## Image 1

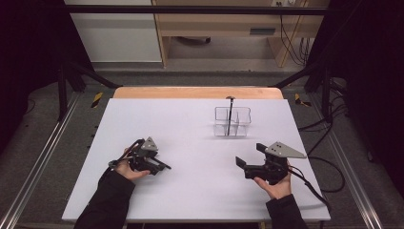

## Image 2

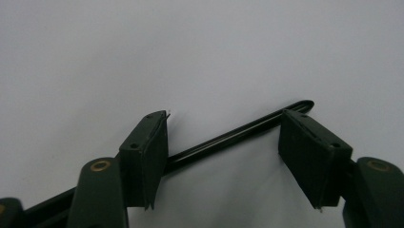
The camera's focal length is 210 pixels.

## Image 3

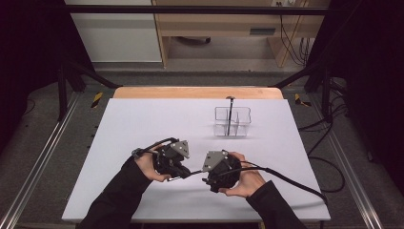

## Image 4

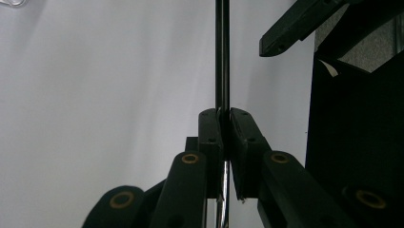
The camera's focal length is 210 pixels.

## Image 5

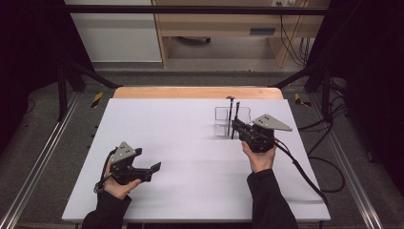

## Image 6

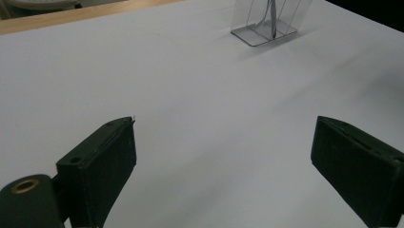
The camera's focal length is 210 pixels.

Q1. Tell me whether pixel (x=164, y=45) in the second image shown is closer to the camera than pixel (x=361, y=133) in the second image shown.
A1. no

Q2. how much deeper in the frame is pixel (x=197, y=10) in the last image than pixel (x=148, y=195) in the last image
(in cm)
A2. Along the optical axis, pixel (x=197, y=10) in the last image is offset behind pixel (x=148, y=195) in the last image by 23.4cm.

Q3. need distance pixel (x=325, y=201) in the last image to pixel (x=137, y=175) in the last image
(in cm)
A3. The distance of pixel (x=325, y=201) in the last image from pixel (x=137, y=175) in the last image is about 16.4cm.

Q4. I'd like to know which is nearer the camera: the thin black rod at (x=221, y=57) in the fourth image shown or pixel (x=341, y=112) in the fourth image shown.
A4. For the thin black rod at (x=221, y=57) in the fourth image shown versus pixel (x=341, y=112) in the fourth image shown, closer to the camera is the thin black rod at (x=221, y=57) in the fourth image shown.

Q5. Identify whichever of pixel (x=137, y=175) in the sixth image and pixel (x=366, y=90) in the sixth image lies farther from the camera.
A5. Between pixel (x=137, y=175) in the sixth image and pixel (x=366, y=90) in the sixth image, the one lying at greater depth is pixel (x=366, y=90) in the sixth image.

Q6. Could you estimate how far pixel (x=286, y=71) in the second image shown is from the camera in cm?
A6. Measured from the camera, pixel (x=286, y=71) in the second image shown is 12.0cm away.

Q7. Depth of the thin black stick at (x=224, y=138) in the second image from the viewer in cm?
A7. Measured from the camera, the thin black stick at (x=224, y=138) in the second image is 10.6cm away.

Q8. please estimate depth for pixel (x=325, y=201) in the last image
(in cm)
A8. The distance between the camera and pixel (x=325, y=201) in the last image comes out to 17.8cm.

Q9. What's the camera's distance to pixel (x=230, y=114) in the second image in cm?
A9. The camera sees pixel (x=230, y=114) in the second image at a depth of 11.3cm.

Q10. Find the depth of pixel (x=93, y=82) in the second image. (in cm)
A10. The depth of pixel (x=93, y=82) in the second image is 12.2cm.

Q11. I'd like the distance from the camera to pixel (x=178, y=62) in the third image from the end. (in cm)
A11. The estimated depth of pixel (x=178, y=62) in the third image from the end from the camera is 20.7cm.

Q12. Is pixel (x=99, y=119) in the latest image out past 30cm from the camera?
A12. no

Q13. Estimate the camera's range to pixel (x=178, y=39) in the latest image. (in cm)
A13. The camera depth at pixel (x=178, y=39) in the latest image is 32.7cm.

